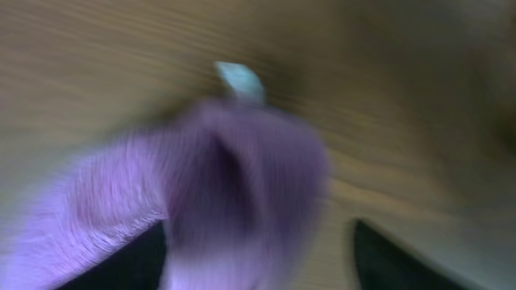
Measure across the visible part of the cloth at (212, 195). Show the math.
Real span ≈ 24.3 cm
Opposite edges: (39, 195), (324, 195)
Span in the image = 324 − 39 = 285 px
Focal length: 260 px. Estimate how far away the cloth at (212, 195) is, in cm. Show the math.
Depth = focal length × real span ÷ span in the image = 260 × 24.3 ÷ 285 = 22.2 cm
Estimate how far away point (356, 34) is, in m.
0.24
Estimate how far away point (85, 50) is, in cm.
21.2
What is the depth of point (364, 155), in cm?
24.3
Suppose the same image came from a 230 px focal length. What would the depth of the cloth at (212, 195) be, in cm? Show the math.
Depth = focal length × real span ÷ span in the image = 230 × 24.3 ÷ 285 = 19.6 cm
